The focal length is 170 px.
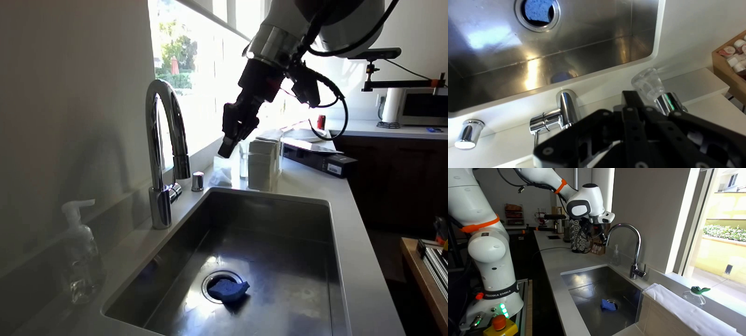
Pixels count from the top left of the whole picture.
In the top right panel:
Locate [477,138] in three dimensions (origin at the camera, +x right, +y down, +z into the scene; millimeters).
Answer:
(-299, 132, 421)

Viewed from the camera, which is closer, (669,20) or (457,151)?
(669,20)

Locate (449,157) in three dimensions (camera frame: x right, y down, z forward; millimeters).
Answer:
(-395, 193, 453)

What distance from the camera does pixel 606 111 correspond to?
4.76 inches

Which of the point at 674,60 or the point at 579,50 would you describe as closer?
the point at 674,60

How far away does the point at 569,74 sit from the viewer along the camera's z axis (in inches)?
21.44

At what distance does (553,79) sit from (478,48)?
8.92 inches

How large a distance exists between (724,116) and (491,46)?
0.699 meters

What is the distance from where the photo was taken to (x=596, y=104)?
1.717 feet

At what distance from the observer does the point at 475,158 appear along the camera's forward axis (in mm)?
443

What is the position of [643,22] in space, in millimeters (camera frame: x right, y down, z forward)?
(141, -192, 531)

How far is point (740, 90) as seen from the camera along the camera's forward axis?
544mm

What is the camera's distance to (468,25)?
17.53 inches

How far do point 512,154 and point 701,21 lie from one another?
1.975 feet

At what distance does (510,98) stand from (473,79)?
19.1 cm

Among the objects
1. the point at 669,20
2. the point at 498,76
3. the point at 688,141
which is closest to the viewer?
the point at 688,141

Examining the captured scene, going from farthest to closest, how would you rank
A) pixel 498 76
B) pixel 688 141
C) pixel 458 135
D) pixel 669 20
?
pixel 498 76, pixel 458 135, pixel 669 20, pixel 688 141

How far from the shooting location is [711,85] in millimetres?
539

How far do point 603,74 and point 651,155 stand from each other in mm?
389

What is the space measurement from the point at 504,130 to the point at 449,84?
0.728 feet

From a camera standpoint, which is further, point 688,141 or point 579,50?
point 579,50

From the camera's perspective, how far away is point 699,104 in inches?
20.39

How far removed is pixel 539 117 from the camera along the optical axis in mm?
414
